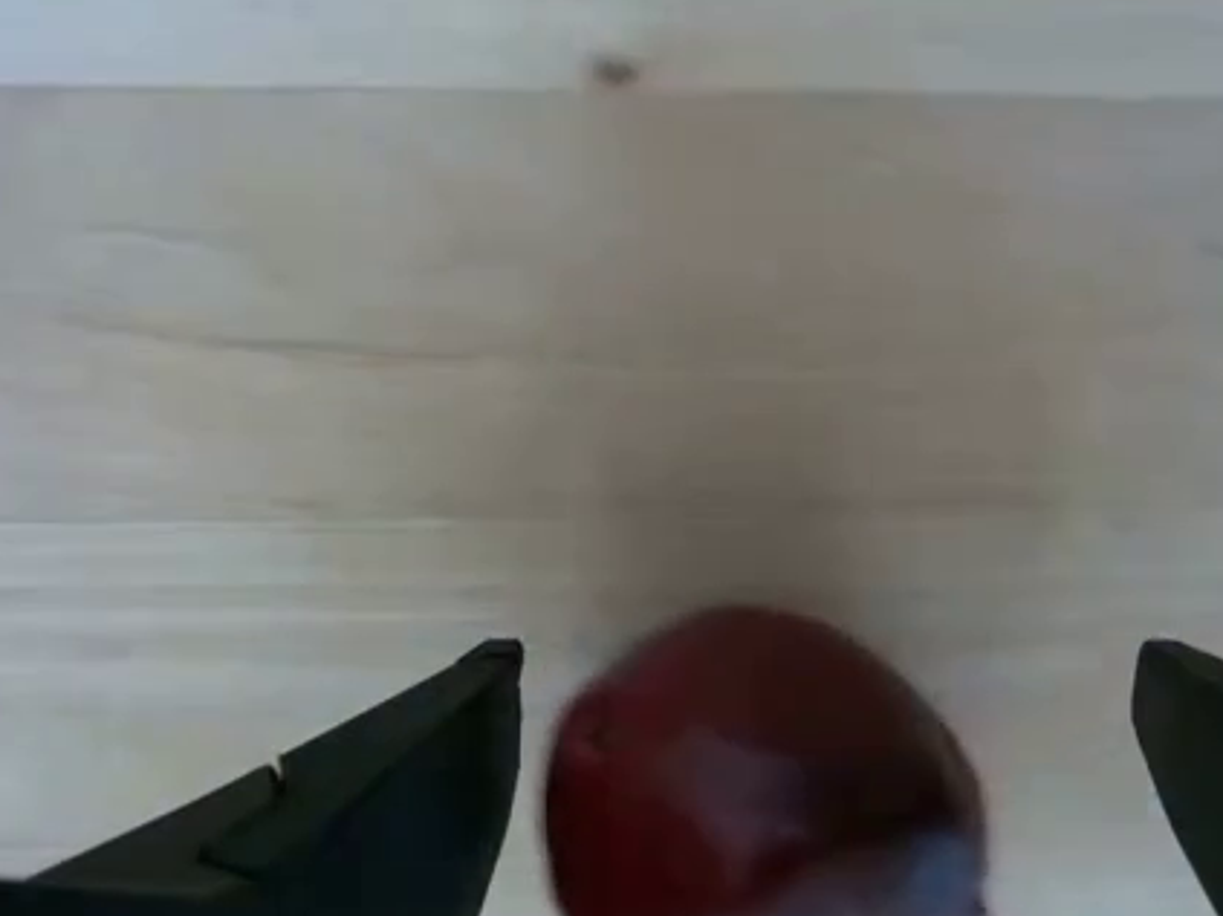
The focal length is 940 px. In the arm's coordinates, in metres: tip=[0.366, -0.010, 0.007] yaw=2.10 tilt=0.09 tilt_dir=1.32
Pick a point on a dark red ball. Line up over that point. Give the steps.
Dark red ball: at (683, 839)
Where the gripper would land: (809, 613)
Gap right in the image ≈ -0.017 m
Gap up in the image ≈ -0.005 m
Image right, in the arm's axes = (cos(yaw), sin(yaw)) = (cos(2.10), sin(2.10)) = (-0.505, 0.863)
Image up, in the arm's axes = (-sin(yaw), cos(yaw)) = (-0.863, -0.505)
Move = gap right * image right + gap up * image up = -0.017 * (-0.505, 0.863) + (-0.005) * (-0.863, -0.505) = (0.013, -0.012) m
New position = tip + move = (0.366, -0.010) + (0.013, -0.012) = (0.379, -0.022) m
Length of the move = sqrt(0.013^2 + (-0.012)^2) = 0.018 m
Lined up already (within 0.02 m)? 0.018 < 0.02, so yes
